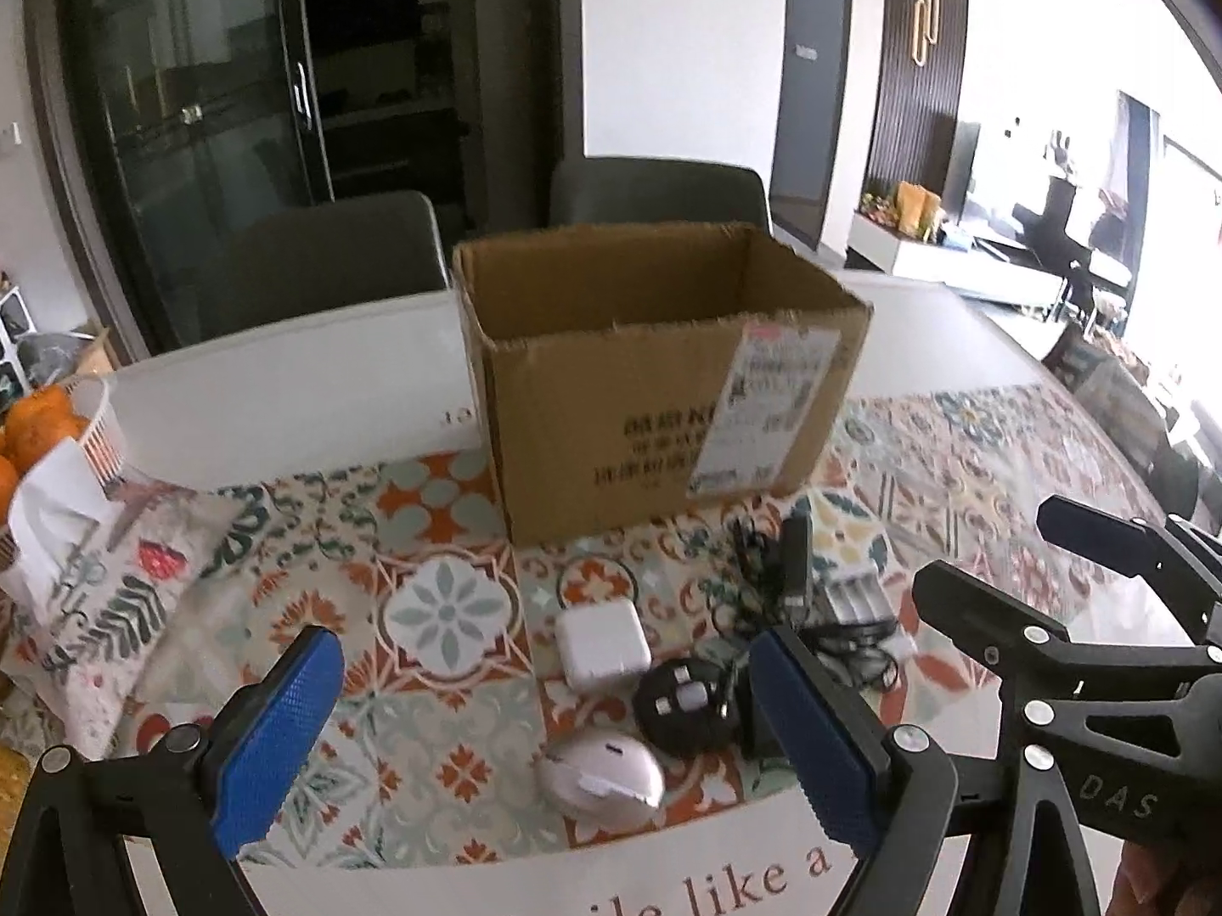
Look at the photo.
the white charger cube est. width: 5 cm
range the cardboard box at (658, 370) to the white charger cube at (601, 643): 14 cm
